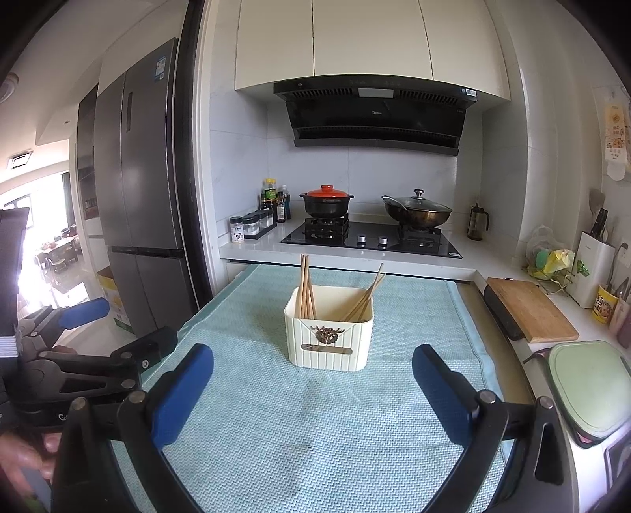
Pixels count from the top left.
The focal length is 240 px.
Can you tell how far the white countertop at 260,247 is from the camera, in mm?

966 millimetres

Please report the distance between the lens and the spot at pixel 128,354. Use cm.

9.8 centimetres

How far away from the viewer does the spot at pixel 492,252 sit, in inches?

35.2 inches

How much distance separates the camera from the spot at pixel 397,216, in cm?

96.7 centimetres

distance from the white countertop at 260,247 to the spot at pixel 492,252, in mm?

1045 millimetres

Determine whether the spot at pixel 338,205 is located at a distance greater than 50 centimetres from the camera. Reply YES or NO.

YES

